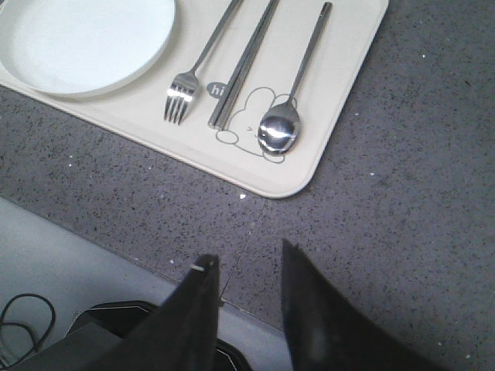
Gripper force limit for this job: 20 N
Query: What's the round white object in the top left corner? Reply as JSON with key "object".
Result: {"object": "plate"}
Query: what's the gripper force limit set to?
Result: 20 N
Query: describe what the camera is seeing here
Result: A cream tray holding a white plate, a fork, chopsticks and a spoon sits on a dark speckled surface, with dark gripper fingers at the bottom of the view.
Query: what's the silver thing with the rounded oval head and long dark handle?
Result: a spoon
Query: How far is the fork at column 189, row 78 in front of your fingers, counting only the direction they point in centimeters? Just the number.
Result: 26.7
